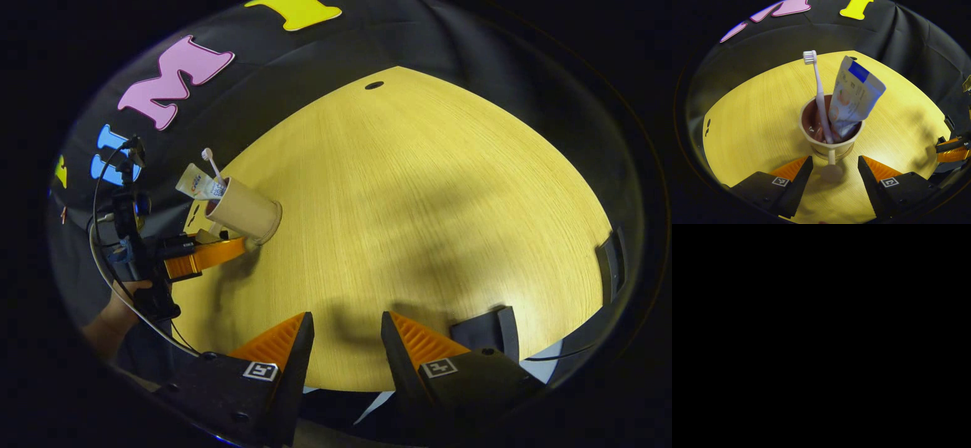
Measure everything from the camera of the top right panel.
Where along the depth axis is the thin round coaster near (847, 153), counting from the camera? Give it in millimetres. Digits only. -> 176
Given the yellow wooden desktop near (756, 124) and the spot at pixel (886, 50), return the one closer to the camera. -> yellow wooden desktop near (756, 124)
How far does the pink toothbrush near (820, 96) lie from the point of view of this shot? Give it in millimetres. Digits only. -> 128
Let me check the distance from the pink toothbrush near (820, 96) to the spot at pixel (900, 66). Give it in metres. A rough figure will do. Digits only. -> 0.78
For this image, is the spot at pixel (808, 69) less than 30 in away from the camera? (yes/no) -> Yes.
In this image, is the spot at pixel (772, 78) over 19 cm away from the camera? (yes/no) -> Yes.
